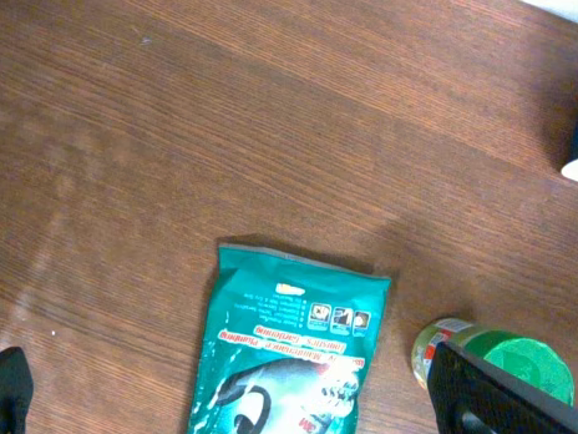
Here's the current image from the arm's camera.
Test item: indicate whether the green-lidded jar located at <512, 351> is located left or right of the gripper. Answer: right
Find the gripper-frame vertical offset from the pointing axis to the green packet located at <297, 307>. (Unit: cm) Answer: down: 12.2
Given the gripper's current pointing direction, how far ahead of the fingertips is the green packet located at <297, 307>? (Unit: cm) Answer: 18.2
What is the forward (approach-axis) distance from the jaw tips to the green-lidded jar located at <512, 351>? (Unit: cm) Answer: 12.4
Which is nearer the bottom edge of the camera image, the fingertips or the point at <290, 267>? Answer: the fingertips
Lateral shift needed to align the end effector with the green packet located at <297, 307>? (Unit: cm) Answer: right: 5.0
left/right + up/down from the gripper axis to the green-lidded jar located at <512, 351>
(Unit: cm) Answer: right: 17.9, then down: 11.3
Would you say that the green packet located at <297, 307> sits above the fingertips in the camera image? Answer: yes
